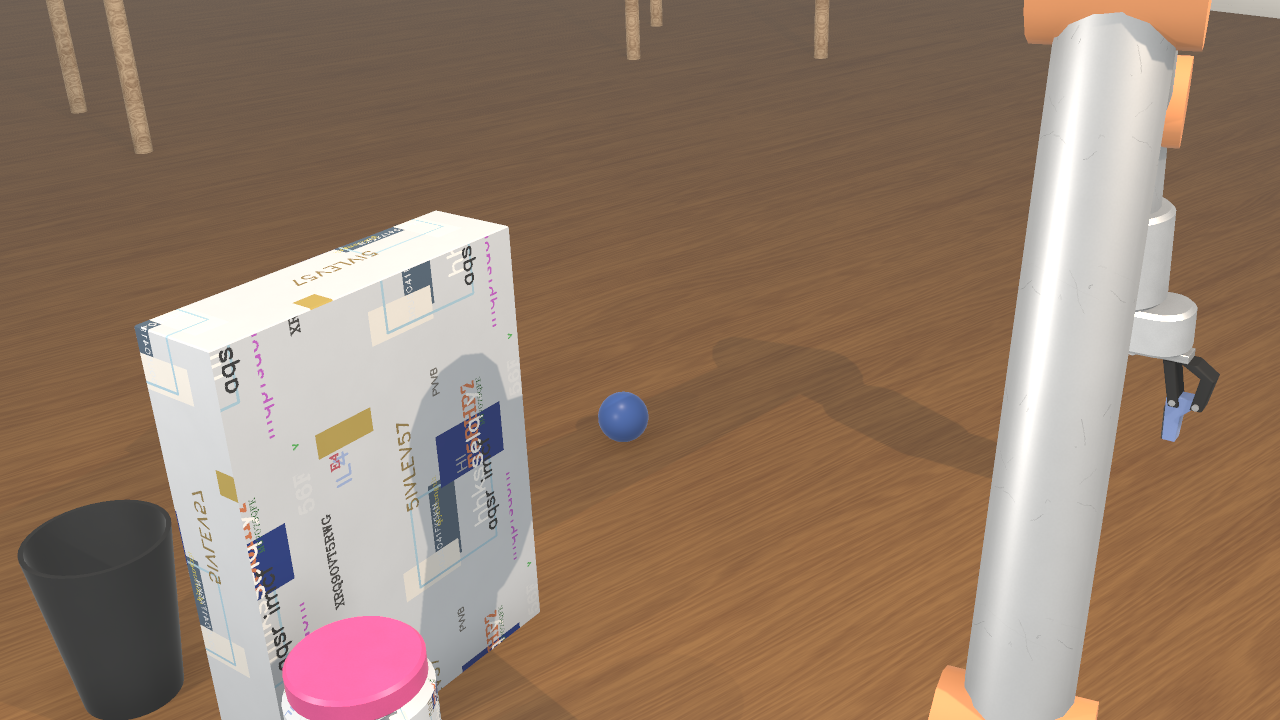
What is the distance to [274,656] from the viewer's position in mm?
655

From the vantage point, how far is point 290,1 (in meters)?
3.429

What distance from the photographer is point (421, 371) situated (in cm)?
69.7

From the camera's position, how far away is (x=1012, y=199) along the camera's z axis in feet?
5.344

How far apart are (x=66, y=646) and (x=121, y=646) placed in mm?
32

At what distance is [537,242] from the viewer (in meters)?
1.537

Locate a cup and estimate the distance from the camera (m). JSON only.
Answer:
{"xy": [111, 606], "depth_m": 0.718}

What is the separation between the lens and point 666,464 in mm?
1025

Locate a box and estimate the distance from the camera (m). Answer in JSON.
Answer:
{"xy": [350, 452], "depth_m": 0.667}

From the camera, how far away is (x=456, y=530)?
0.754m

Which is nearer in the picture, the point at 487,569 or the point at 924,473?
the point at 487,569

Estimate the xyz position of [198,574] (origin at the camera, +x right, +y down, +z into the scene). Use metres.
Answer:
(-0.236, 0.115, 0.665)

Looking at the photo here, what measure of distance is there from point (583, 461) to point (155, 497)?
1.136 feet

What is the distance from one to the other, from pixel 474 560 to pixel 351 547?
10.9cm

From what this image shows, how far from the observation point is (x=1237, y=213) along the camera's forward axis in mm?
1548

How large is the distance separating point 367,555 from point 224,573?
0.080 m

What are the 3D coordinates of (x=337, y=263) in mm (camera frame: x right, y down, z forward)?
(-166, -53, 681)

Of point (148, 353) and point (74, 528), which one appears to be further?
point (74, 528)

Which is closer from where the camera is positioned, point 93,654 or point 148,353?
point 148,353
